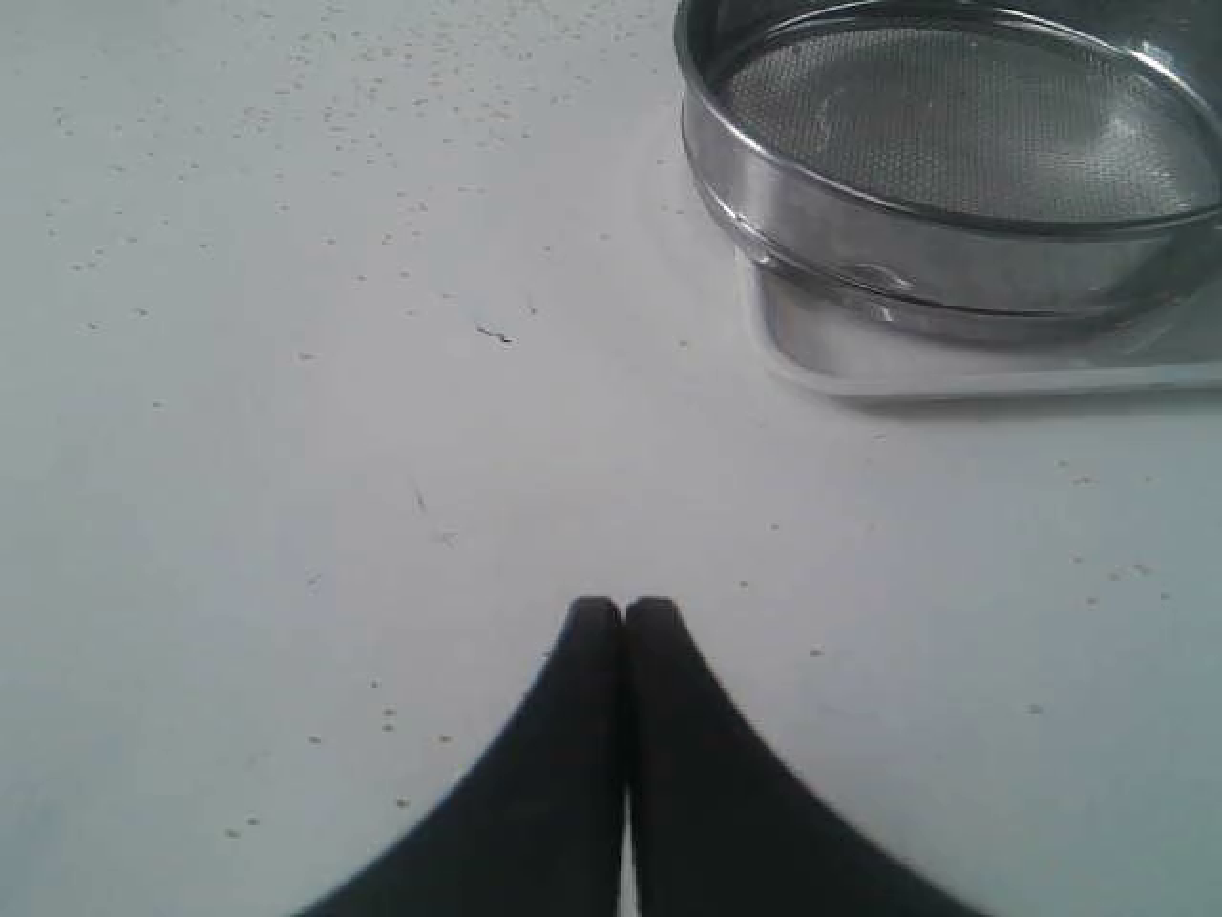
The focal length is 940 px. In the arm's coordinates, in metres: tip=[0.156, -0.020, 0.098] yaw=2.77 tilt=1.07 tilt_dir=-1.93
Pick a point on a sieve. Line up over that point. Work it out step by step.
Sieve: pixel (957, 136)
Going straight down, the gripper lands at: (622, 899)
Gap right in the image ≈ 0.127 m
Gap up in the image ≈ 0.256 m
Image right, in the arm's axes = (cos(yaw), sin(yaw)) = (cos(2.77), sin(2.77)) = (-0.932, 0.363)
Image up, in the arm's axes = (-sin(yaw), cos(yaw)) = (-0.363, -0.932)
Move = gap right × image right + gap up × image up = 0.127 × (-0.932, 0.363) + 0.256 × (-0.363, -0.932) = (-0.211, -0.192) m
New position = tip + move = (0.156, -0.020) + (-0.211, -0.192) = (-0.055, -0.212) m
Length of the move = √((-0.211)² + (-0.192)²) = 0.285 m
Lined up before moving (within 0.02 m)? 0.285 ≥ 0.02, so no
